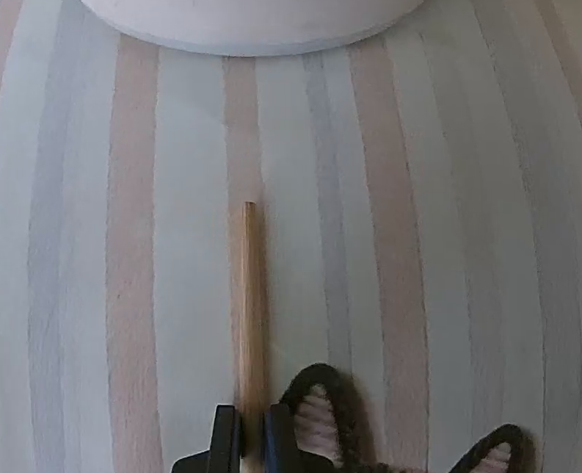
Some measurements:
Input: Estimate depth: the point at (344, 134). Round it.
Output: 15 cm
Input: What depth would a depth sensor at the camera report for the point at (256, 258)? Round it.
Output: 14 cm
Input: depth of the point at (291, 232)
Round it.
Output: 14 cm
Input: Which one is more distant from the lens: the point at (476, 351) or the point at (434, 66)?
Output: the point at (434, 66)
Input: What's the depth to the point at (78, 188)? Round it.
Output: 15 cm
Input: What depth does the camera see the point at (87, 297) at? Round it.
Output: 14 cm
